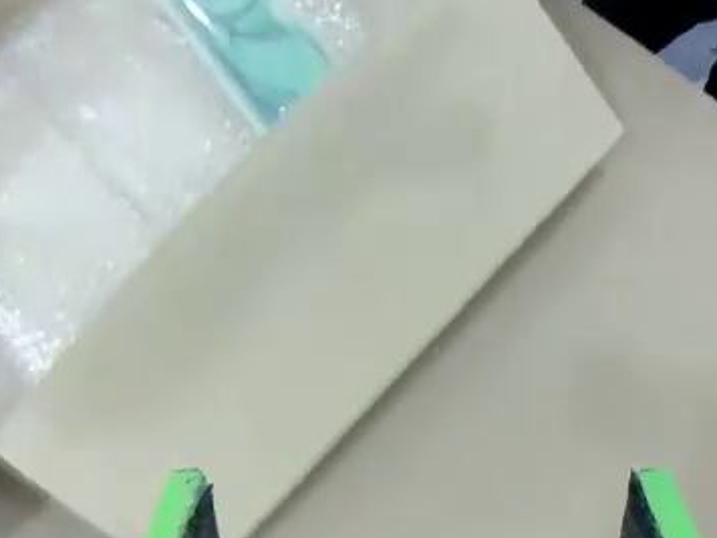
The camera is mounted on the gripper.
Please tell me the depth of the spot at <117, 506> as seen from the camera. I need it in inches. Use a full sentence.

The distance between the lens and the spot at <117, 506> is 12.8 in.

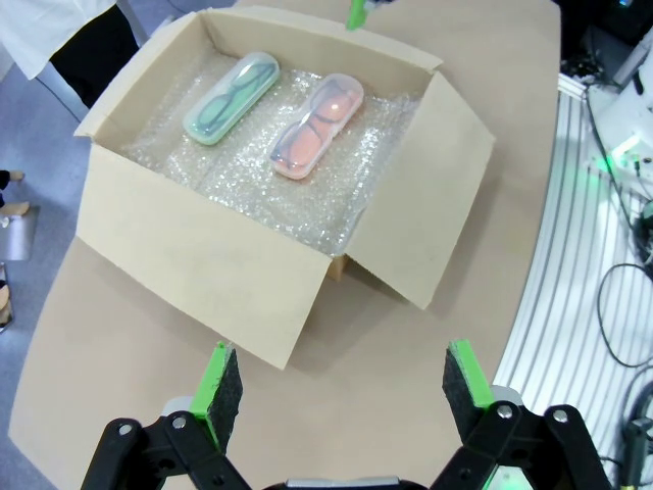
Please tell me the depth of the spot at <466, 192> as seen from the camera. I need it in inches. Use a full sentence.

The distance between the lens and the spot at <466, 192> is 15.7 in.

